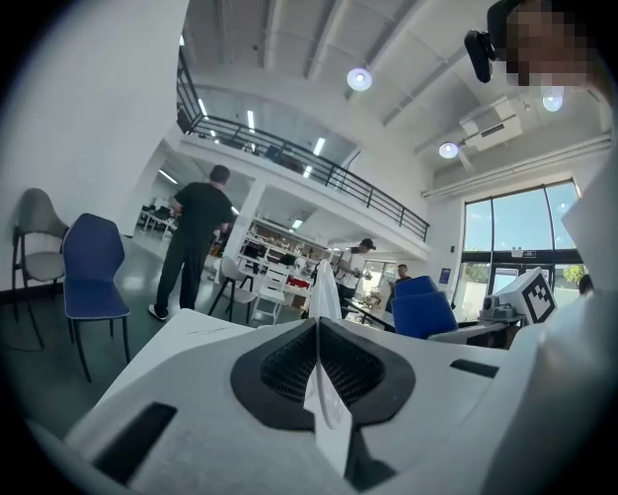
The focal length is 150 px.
distance the point at (271, 147) to the point at (178, 307) (feet): 13
depth of the point at (339, 122) (feet): 12
far object the point at (178, 307) vs the point at (415, 152): point at (415, 152)
which nearer the point at (436, 168) or the point at (271, 147): point at (271, 147)
the point at (365, 134) distance from lens (feet): 12
